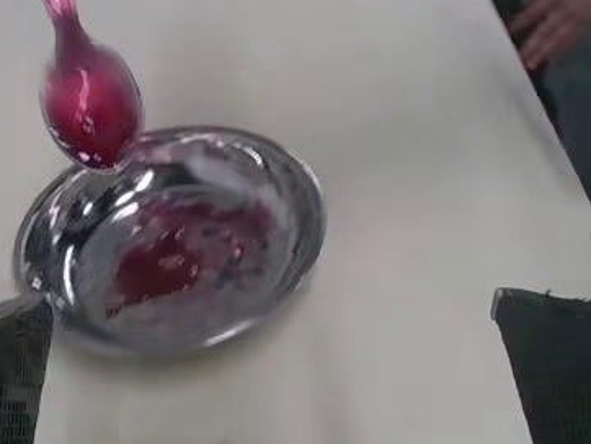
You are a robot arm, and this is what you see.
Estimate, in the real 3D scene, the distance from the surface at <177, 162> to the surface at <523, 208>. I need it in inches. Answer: 6.5 inches
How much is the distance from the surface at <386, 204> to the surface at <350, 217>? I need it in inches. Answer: 0.7 inches
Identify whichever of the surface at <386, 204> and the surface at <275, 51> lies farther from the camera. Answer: The surface at <275, 51>
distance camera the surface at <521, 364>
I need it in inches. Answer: 3.8 inches
